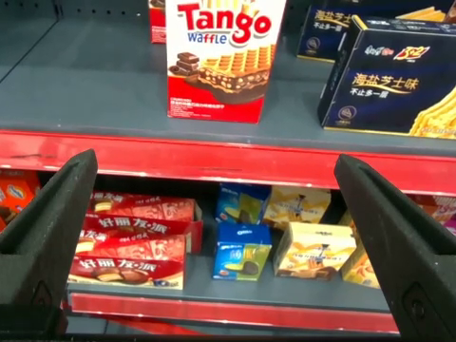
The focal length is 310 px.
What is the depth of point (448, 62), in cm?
25.7
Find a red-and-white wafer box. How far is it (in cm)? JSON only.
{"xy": [221, 57], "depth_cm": 25.8}
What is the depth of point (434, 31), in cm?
24.4
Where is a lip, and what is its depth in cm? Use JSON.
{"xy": [226, 157], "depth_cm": 29.0}
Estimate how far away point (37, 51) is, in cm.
39.3
